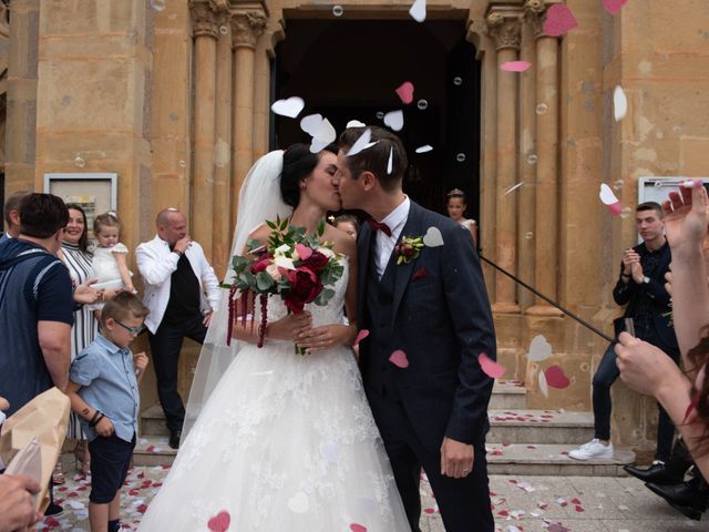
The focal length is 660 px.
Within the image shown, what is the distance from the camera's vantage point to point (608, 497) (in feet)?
15.3

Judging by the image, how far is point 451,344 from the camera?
2.48 metres

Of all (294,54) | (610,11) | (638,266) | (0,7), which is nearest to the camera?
(638,266)

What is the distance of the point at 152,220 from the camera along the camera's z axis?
20.4 feet

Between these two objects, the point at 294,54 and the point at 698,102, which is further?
the point at 294,54

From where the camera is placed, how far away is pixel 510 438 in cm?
559

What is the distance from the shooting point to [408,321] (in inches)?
98.0

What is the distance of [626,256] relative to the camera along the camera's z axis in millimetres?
5125

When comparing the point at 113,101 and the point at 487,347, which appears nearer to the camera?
the point at 487,347

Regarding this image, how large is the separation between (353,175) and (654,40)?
436 cm

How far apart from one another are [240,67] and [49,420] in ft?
19.1

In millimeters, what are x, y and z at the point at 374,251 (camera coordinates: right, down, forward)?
(85, -62, 2705)

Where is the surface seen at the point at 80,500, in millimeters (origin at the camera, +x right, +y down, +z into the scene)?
(-1906, 1628, 4555)

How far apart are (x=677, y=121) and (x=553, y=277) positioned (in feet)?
5.88

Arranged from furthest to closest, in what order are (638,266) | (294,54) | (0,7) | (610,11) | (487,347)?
(294,54), (0,7), (610,11), (638,266), (487,347)

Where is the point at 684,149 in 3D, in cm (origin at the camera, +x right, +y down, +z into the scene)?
(283, -100, 562)

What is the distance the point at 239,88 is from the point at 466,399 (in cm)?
528

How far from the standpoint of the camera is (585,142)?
6.25 meters

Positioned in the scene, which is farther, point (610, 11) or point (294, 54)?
point (294, 54)

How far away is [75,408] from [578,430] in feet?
13.5

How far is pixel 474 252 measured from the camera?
2.46m

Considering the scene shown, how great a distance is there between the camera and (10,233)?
4078 mm

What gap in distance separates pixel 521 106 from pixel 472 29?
3.28 feet
